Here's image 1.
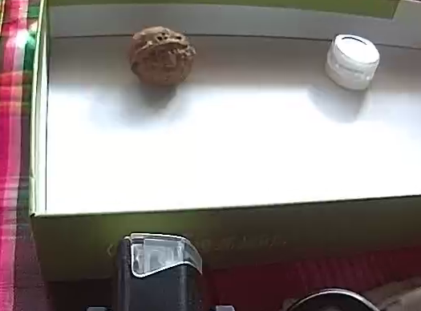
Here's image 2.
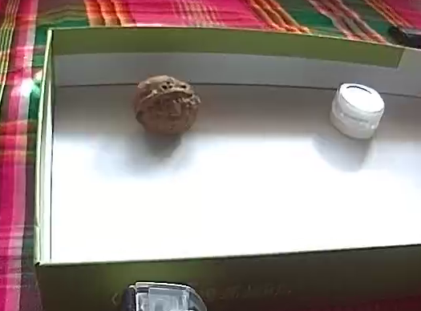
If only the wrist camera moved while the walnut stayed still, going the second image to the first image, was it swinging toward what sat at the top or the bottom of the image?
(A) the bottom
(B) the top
(A) the bottom

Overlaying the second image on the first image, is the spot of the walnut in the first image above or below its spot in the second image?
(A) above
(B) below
(A) above

